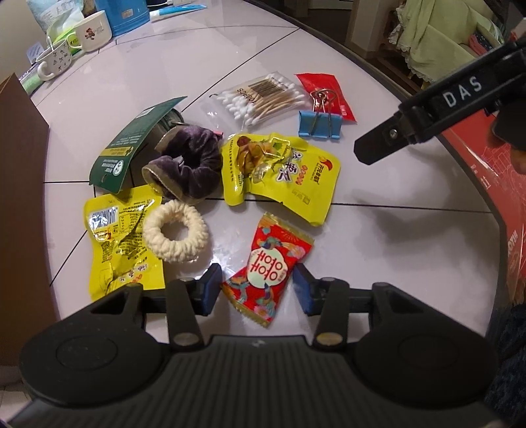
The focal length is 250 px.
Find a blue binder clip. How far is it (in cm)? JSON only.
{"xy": [316, 123], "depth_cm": 21.8}
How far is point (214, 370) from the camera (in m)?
0.05
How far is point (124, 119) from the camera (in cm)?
25.0
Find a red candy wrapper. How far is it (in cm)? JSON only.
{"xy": [254, 290], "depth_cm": 15.0}
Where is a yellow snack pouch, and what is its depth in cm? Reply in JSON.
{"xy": [285, 170], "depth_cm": 18.3}
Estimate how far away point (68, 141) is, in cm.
24.0
